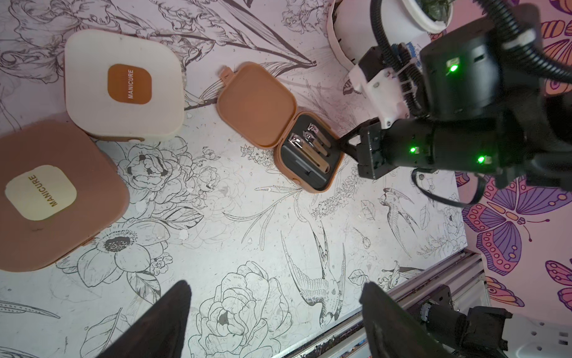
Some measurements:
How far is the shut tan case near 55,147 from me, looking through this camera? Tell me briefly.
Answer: It's 18.6 cm away.
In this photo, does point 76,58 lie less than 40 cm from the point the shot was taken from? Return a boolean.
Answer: True
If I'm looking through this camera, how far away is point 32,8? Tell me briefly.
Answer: Looks like 20.6 cm.
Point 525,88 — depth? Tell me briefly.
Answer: It's about 16.0 cm away.
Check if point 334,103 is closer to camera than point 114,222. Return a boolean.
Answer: False
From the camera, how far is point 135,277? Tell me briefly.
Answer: Point 135,277 sits about 22.9 cm away.
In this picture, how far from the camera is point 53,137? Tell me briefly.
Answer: That's 18.6 cm.
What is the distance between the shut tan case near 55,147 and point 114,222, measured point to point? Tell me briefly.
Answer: Roughly 8.3 cm in a straight line.
